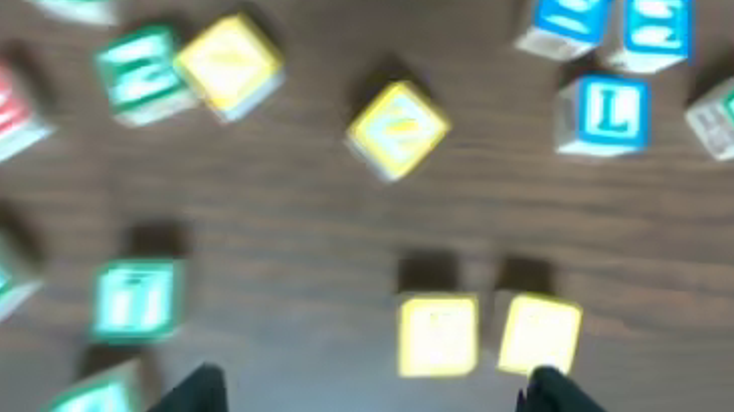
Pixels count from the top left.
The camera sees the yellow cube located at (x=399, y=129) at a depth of 277 mm.
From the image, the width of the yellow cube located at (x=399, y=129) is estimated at 37 mm.
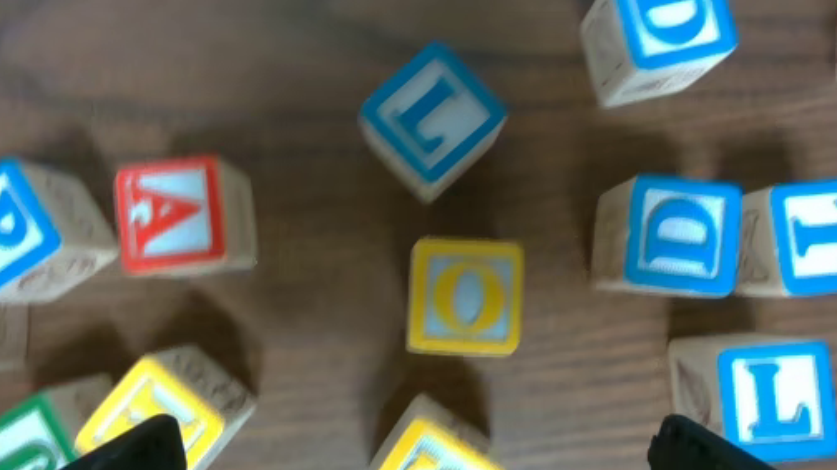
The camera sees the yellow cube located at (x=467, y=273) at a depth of 145 mm.
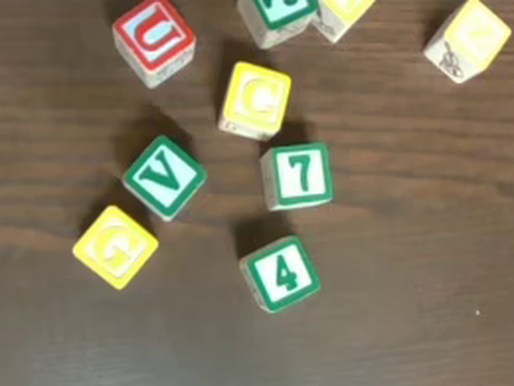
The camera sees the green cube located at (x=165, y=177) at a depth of 314 mm.
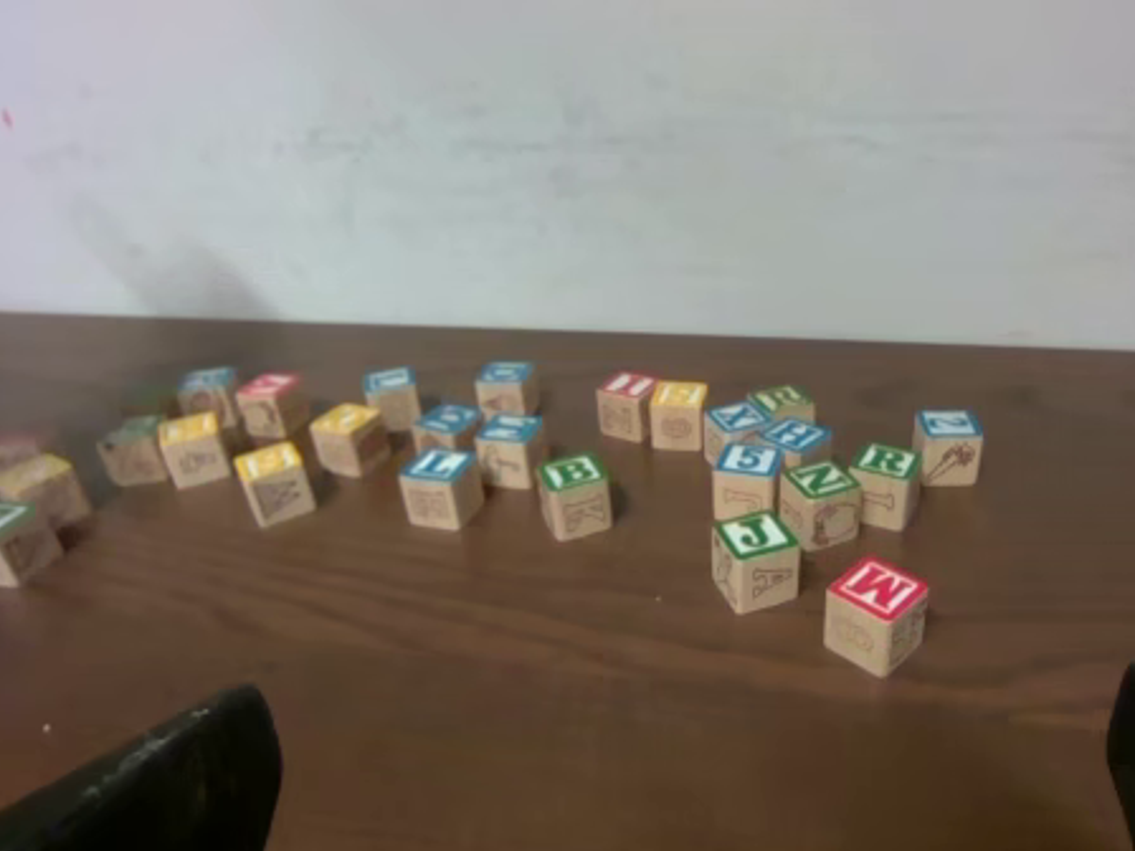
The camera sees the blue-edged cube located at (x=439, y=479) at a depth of 412 mm.
